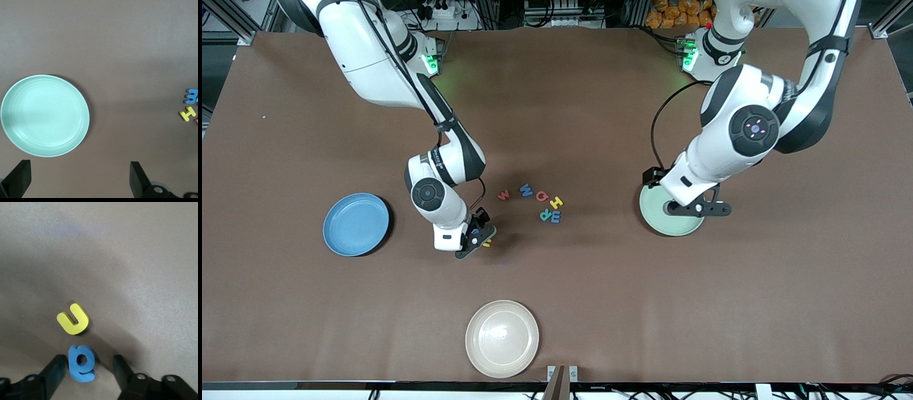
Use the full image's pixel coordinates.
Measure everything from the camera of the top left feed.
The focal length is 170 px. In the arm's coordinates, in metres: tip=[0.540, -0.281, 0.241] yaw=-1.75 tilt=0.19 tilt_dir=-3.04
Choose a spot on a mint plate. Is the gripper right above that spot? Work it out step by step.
Mint plate: at (45, 114)
Going straight down, the gripper lands at: (81, 106)
Offset right in the image ≈ -0.087 m
Offset up in the image ≈ -0.022 m
Image right, in the arm's axes = (cos(yaw), sin(yaw)) = (cos(-1.75), sin(-1.75)) = (-0.178, -0.984)
Image up, in the arm's axes = (-sin(yaw), cos(yaw)) = (0.984, -0.178)
Move = offset right · image right + offset up · image up = -0.087 · (-0.178, -0.984) + (-0.022) · (0.984, -0.178) = (-0.006, 0.090) m
New position = tip + move = (0.540, -0.281) + (-0.006, 0.090) = (0.534, -0.191) m
Distance to move = √((-0.006)² + 0.090²) = 0.090 m
Lined up (within 0.02 m)? 0.090 ≥ 0.02, so no
